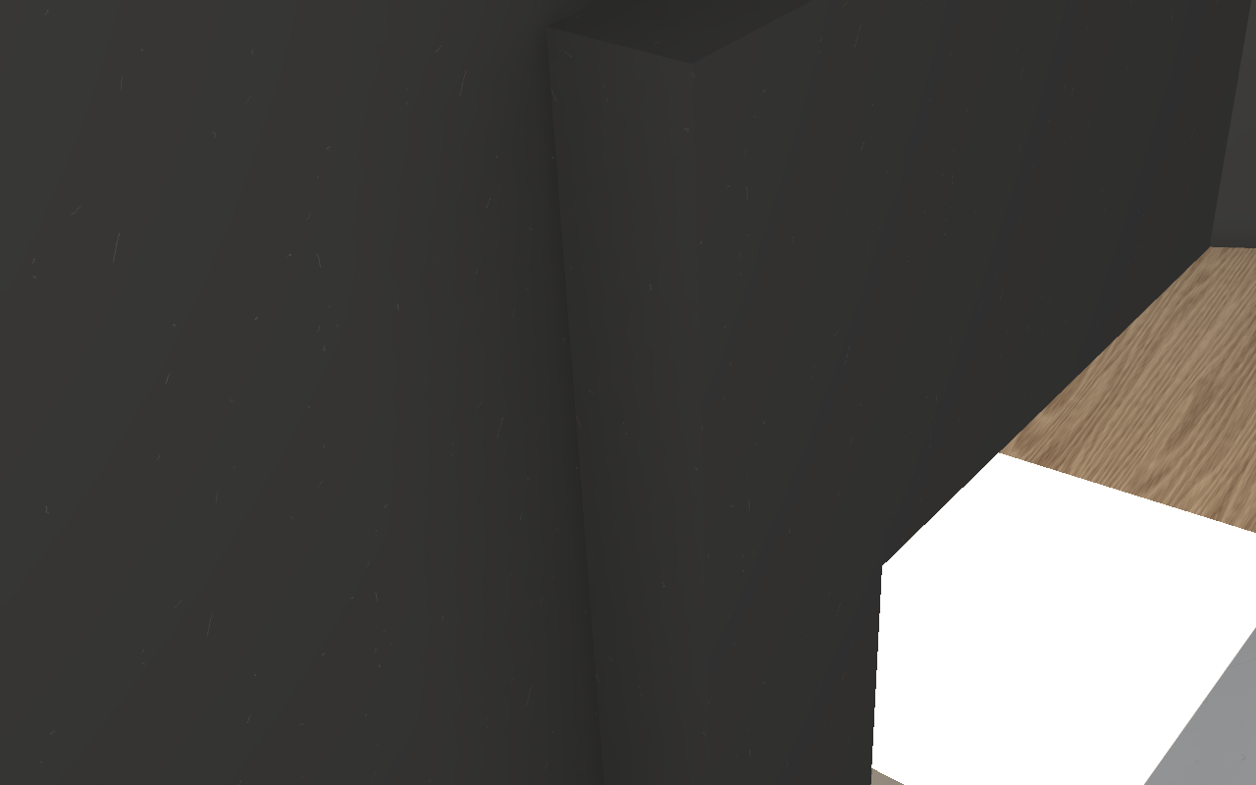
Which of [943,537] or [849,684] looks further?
[943,537]

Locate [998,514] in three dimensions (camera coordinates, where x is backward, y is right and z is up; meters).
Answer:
(-0.578, 0.132, -0.044)

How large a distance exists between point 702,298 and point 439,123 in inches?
1.73

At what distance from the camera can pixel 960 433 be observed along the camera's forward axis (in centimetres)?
38.6

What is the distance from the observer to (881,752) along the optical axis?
19.08 inches

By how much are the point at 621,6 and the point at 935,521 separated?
38.0 centimetres

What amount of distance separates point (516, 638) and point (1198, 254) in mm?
304

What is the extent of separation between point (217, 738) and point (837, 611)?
0.124 m

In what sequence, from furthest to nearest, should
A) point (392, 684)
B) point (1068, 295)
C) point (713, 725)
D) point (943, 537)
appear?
point (943, 537), point (1068, 295), point (713, 725), point (392, 684)

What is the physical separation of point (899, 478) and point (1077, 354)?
94 millimetres

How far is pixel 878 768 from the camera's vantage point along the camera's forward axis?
479 mm

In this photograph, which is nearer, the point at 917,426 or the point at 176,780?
the point at 176,780

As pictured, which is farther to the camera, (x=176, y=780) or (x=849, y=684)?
(x=849, y=684)

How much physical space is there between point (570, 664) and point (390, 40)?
123mm

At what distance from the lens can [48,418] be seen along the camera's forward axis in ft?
0.587

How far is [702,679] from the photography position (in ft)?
0.874

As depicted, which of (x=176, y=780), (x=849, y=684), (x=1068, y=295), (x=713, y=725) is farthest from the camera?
(x=1068, y=295)

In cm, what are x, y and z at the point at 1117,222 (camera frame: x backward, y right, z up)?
(-42.4, 12.8, 4.5)

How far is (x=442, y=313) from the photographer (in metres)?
0.225

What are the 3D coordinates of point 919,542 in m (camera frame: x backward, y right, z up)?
(-0.567, 0.102, -0.052)

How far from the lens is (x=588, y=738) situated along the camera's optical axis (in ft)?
0.965

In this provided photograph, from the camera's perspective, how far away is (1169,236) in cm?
46.1

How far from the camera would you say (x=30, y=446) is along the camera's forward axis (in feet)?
0.585
